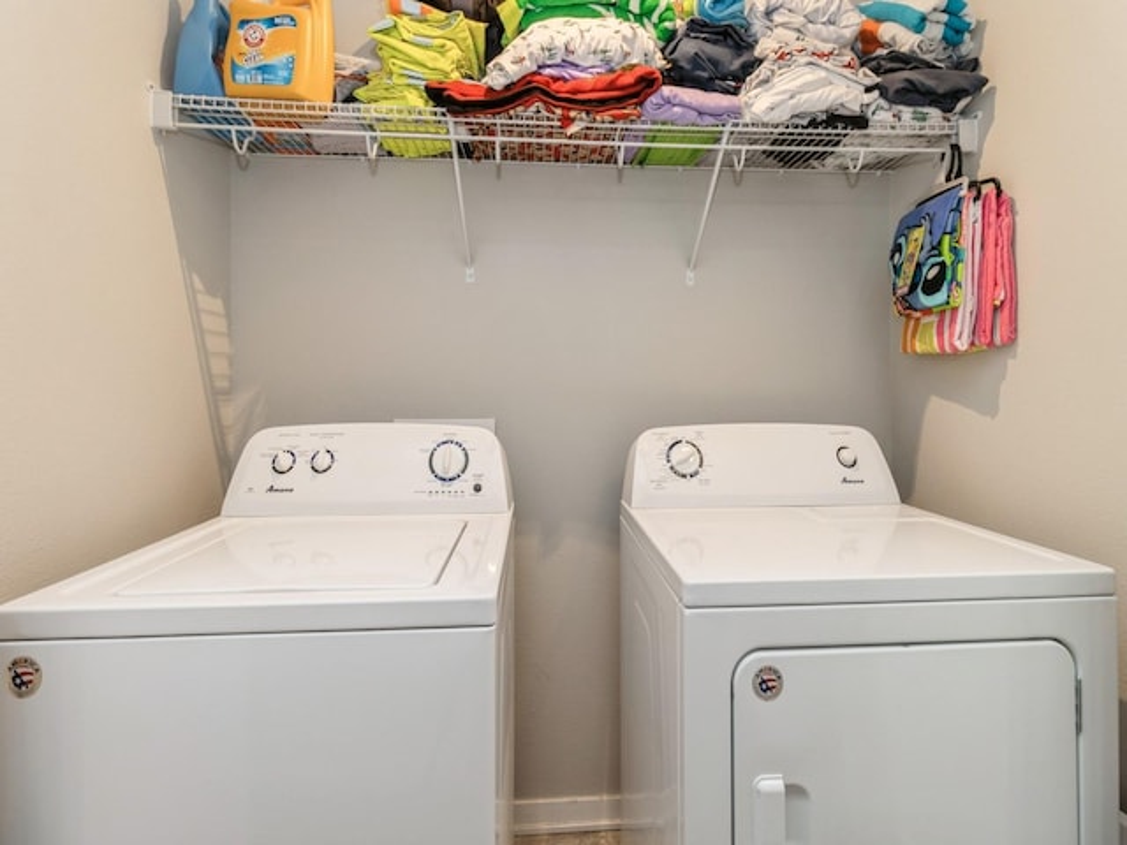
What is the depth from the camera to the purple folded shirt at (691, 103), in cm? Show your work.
Edges: (643, 104), (740, 114)
Physical size parallel to the image plane ≈ 22.7 cm
Size in pixels = √((740 - 643)² + (114 - 104)²) = 98 px
Focal length ≈ 600 px
Depth = focal length · physical size / size in pixels = 600 · 22.7 / 98 = 139.0 cm
